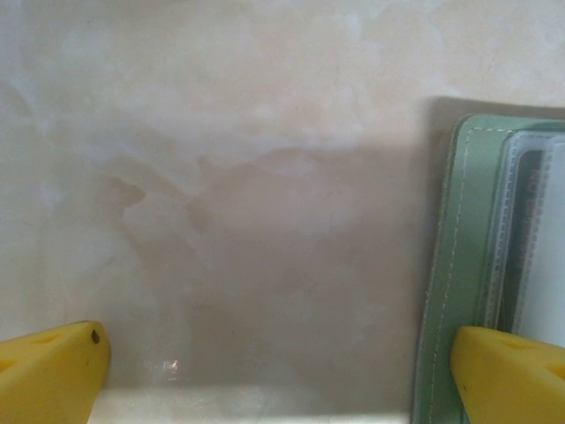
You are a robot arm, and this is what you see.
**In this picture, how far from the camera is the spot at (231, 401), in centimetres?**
About 9.8 centimetres.

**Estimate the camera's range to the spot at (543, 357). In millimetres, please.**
About 72 millimetres.

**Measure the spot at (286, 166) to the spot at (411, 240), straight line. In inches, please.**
About 1.6 inches.

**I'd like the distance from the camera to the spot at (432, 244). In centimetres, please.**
About 9.5 centimetres.

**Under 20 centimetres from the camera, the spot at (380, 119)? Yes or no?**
Yes.

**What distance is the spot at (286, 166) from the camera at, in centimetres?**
About 9.2 centimetres.

